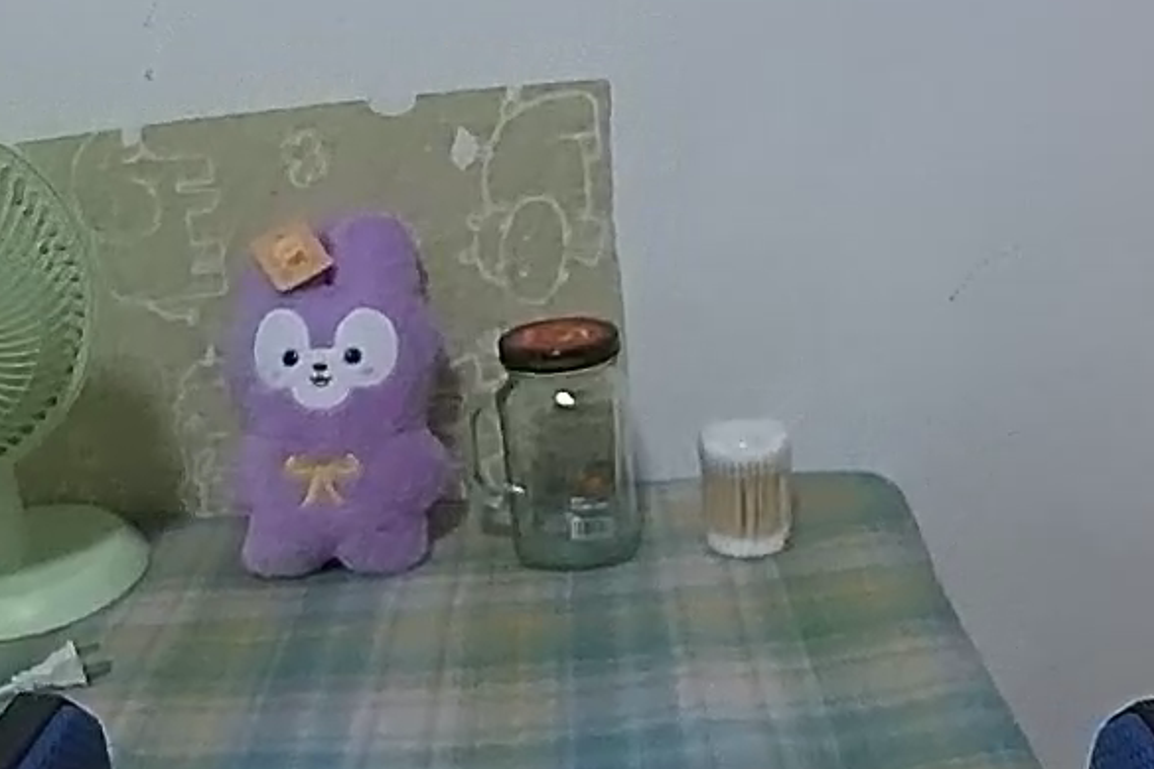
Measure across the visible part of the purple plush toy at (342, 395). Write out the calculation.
True size ≈ 12.3 cm
Edges: (239, 404), (431, 389)
Size in the image = √((431 − 239)² + (404 − 389)²) = 193 px
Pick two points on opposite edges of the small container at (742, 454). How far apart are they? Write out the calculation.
True size ≈ 8.6 cm
Edges: (743, 418), (750, 558)
Size in the image = √((750 − 743)² + (558 − 418)²) = 140 px
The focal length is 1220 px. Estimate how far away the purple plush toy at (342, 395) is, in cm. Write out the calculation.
Distance = focal length × true size / size in the image = 1220 × 12.3 / 193 = 77.8 cm
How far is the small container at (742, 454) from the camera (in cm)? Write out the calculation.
Distance = focal length × true size / size in the image = 1220 × 8.6 / 140 = 74.9 cm
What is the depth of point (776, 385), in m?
0.83
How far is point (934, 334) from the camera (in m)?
0.82
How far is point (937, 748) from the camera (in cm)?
53.0
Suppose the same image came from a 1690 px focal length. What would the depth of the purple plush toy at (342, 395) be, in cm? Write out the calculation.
Distance = focal length × true size / size in the image = 1690 × 12.3 / 193 = 107.7 cm
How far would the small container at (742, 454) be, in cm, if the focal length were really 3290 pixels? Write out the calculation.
Distance = focal length × true size / size in the image = 3290 × 8.6 / 140 = 202.1 cm
